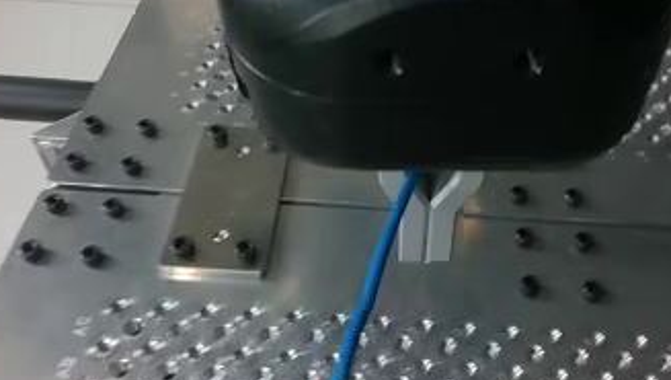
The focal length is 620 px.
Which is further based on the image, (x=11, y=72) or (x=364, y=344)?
(x=11, y=72)

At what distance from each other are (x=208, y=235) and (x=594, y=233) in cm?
20.0

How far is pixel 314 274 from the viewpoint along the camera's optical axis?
30.4 centimetres

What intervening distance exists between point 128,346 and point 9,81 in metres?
0.254

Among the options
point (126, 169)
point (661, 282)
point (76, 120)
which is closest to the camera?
point (661, 282)

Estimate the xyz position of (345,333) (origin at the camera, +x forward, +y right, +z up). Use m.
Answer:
(0.280, 0.005, -0.065)

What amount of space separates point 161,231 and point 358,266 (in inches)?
3.99

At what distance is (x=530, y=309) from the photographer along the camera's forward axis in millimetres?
290

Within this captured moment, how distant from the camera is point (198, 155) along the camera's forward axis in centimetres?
35.3

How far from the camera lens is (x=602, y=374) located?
10.50 inches

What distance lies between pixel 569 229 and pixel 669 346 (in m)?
0.076

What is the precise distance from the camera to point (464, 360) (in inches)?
10.73

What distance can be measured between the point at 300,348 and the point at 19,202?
1110 millimetres

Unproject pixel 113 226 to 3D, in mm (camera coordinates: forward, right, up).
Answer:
(324, -111, -19)

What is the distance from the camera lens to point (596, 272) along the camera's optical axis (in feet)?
0.998

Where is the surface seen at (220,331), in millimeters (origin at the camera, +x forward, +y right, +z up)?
(283, -52, -64)

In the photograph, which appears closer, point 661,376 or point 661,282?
point 661,376

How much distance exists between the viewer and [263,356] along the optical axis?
27.5 cm

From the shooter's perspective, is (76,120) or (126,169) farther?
(76,120)

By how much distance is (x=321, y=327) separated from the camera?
0.933 ft

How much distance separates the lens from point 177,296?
296mm

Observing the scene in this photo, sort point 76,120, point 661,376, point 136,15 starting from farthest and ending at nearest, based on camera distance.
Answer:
1. point 136,15
2. point 76,120
3. point 661,376

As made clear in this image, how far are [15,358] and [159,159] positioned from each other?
127 millimetres
